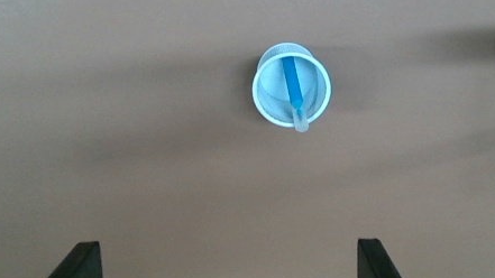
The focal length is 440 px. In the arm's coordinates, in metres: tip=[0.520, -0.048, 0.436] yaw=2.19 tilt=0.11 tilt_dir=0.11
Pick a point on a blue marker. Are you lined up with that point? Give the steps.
Blue marker: pixel (295, 87)
Spot straight below the gripper: (264, 66)
Gap right in the image ≈ 0.041 m
Gap up in the image ≈ -0.023 m
Image right, in the arm's axes = (cos(yaw), sin(yaw)) = (cos(2.19), sin(2.19)) = (-0.580, 0.814)
Image up, in the arm's axes = (-sin(yaw), cos(yaw)) = (-0.814, -0.580)
Move = gap right * image right + gap up * image up = 0.041 * (-0.580, 0.814) + (-0.023) * (-0.814, -0.580) = (-0.005, 0.047) m
Goal = tip + move = (0.520, -0.048) + (-0.005, 0.047) = (0.515, -0.001) m
Length of the move = sqrt((-0.005)^2 + 0.047^2) = 0.047 m
Lined up (within 0.02 m)? 0.047 >= 0.02, so no
